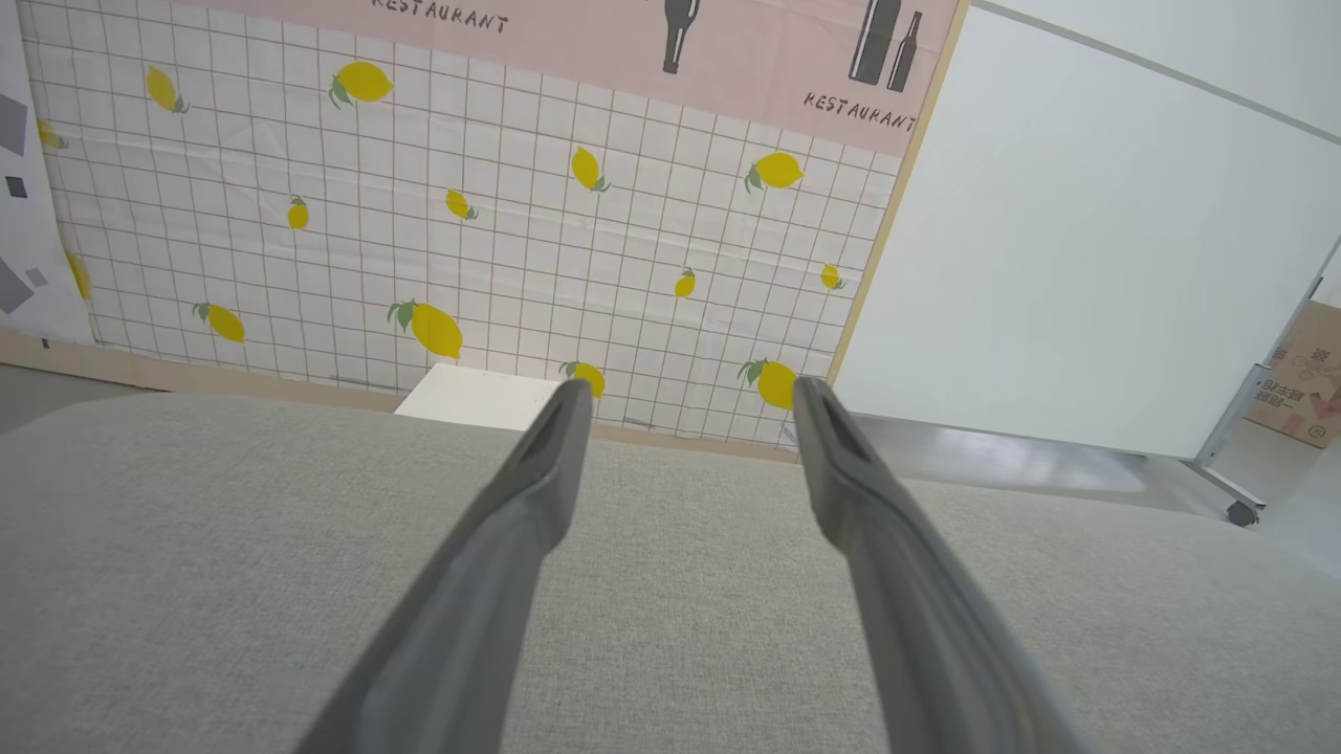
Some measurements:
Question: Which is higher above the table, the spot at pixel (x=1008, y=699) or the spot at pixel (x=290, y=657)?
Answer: The spot at pixel (x=1008, y=699).

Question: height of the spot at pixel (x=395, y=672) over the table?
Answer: Around 5.9 in.

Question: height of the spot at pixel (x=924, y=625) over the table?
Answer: Around 6.3 in.

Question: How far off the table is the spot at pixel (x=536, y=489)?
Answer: Around 6.2 in.

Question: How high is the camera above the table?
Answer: Around 8.1 in.

